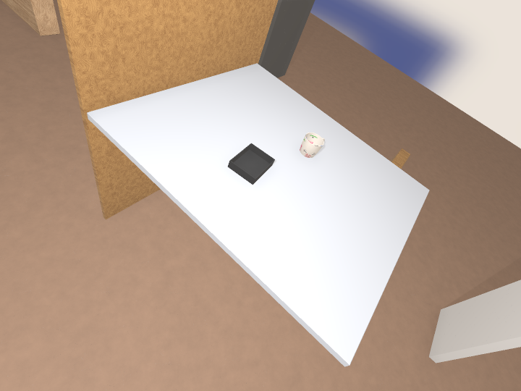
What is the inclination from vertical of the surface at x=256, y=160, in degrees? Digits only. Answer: 89
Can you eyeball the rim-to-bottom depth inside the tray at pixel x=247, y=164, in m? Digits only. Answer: 0.030
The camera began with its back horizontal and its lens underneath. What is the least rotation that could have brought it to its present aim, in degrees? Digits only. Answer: 42
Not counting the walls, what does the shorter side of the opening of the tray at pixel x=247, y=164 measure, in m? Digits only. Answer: 0.110
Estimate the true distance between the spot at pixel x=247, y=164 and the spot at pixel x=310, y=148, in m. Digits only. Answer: 0.287
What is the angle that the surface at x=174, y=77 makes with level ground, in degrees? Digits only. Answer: 90
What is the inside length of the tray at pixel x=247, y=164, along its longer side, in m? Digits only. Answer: 0.141
